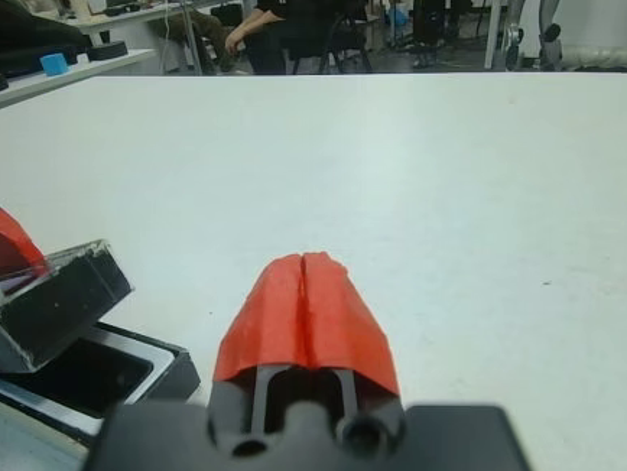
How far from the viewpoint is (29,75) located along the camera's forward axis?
1069 millimetres

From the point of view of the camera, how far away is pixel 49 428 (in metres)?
0.14

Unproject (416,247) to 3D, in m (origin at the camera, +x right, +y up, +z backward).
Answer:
(0.059, -0.008, -0.251)

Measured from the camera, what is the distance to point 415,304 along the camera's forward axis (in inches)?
8.16

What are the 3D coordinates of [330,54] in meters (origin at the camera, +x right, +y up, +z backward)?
(0.103, 1.146, -2.992)

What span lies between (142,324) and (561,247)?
22.5 centimetres

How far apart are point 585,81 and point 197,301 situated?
49.1 centimetres

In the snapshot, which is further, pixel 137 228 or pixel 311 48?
pixel 311 48

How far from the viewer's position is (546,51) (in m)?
2.79

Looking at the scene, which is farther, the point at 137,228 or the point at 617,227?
the point at 137,228

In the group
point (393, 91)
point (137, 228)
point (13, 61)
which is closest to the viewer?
point (137, 228)

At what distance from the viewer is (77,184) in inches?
16.31

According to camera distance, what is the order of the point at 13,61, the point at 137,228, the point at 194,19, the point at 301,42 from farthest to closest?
the point at 194,19 > the point at 301,42 > the point at 13,61 > the point at 137,228

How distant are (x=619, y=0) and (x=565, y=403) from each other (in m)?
3.31

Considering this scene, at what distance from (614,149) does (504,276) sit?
0.637ft

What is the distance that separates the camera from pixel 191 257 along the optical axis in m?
0.27

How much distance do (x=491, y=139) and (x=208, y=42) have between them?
11.297 feet

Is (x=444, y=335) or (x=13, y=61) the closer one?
(x=444, y=335)

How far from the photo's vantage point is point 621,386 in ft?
0.50

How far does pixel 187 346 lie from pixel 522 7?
3.30 meters

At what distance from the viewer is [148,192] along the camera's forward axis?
14.77 inches

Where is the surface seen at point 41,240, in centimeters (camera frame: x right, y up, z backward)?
(-20.4, -0.4, -31.9)

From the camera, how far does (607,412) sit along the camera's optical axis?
14.4 cm
